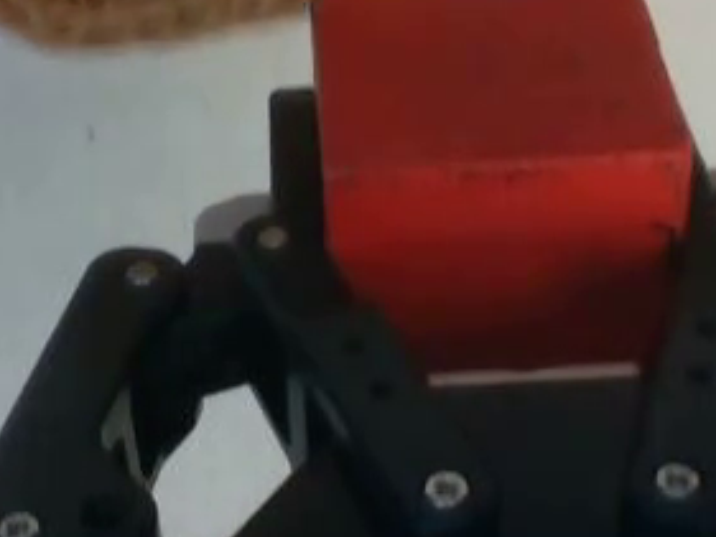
How far back from the lens is the point at [439, 230], in centimetres? -> 17.7 centimetres
Give the pixel coordinates of the cube. -> [493, 164]
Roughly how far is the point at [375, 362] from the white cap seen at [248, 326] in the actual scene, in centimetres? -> No white cap in view, so I can't say.
